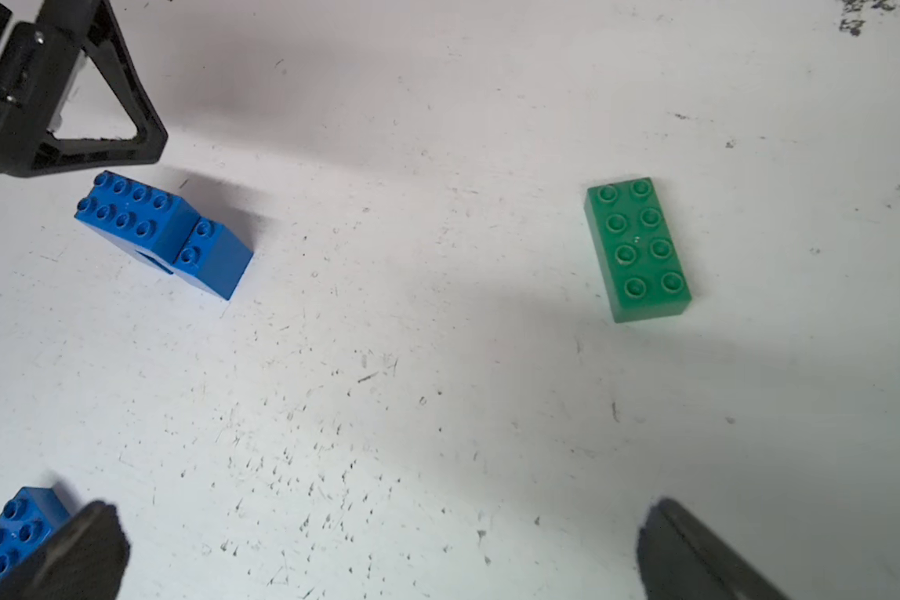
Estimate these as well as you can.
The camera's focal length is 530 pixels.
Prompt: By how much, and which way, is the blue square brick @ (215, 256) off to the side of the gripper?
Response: My estimate is 3.8 inches left.

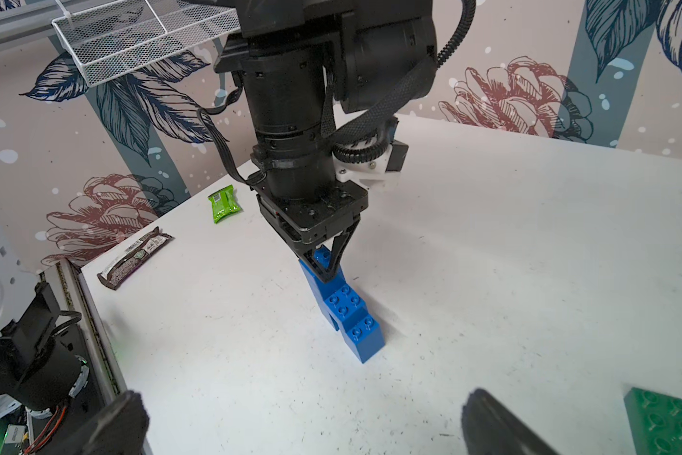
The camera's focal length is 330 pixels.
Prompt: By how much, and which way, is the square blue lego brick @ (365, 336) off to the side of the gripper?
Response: My estimate is 2.4 inches right.

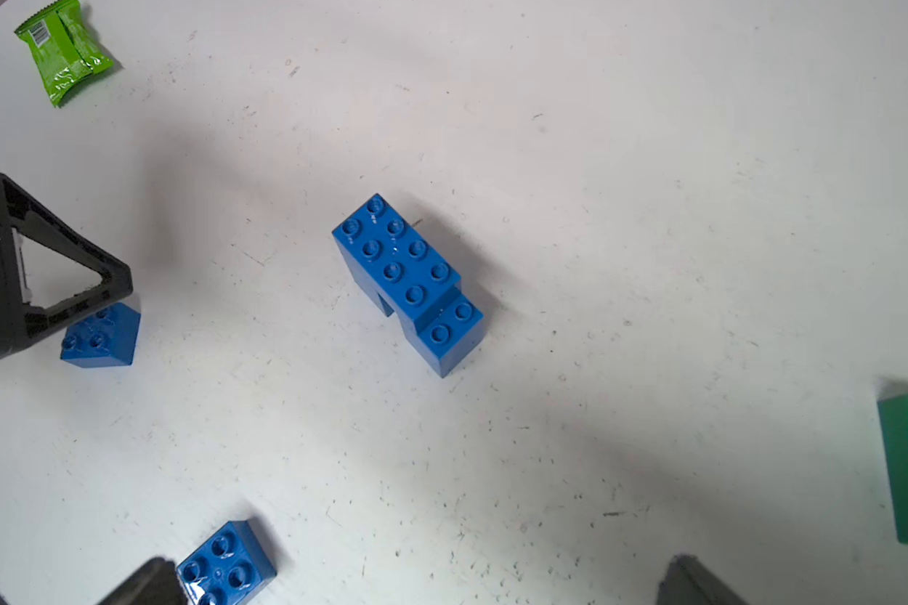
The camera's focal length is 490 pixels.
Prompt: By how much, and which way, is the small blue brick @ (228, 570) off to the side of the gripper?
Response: My estimate is 3.6 inches left.

